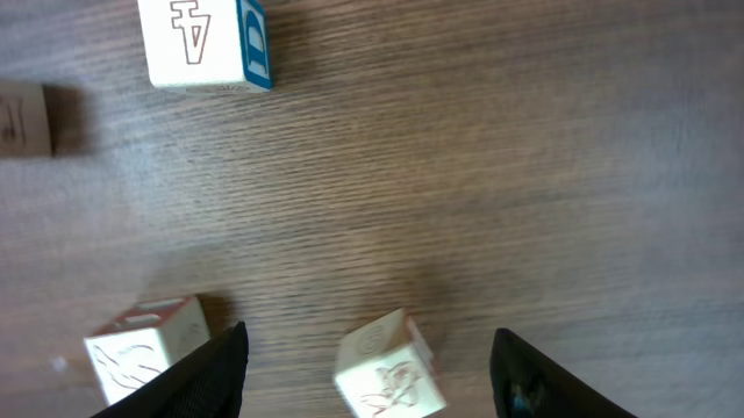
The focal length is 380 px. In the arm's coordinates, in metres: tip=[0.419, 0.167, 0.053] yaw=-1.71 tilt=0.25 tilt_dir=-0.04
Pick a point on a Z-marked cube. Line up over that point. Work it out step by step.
Z-marked cube: pixel (158, 331)
Going straight down, the gripper lands at: (372, 264)
Offset right in the image ~ -0.077 m
Offset up in the image ~ -0.018 m
Image right, in the arm's axes = (cos(yaw), sin(yaw)) = (cos(-1.71), sin(-1.71)) = (-0.139, -0.990)
Image up, in the arm's axes = (-sin(yaw), cos(yaw)) = (0.990, -0.139)
Move = offset right * image right + offset up * image up = -0.077 * (-0.139, -0.990) + (-0.018) * (0.990, -0.139) = (-0.007, 0.079) m
Goal = tip + move = (0.419, 0.167) + (-0.007, 0.079) = (0.412, 0.246) m
Distance to move = sqrt((-0.007)**2 + 0.079**2) = 0.079 m
Lined up to begin with (within 0.02 m)? 0.079 >= 0.02, so no
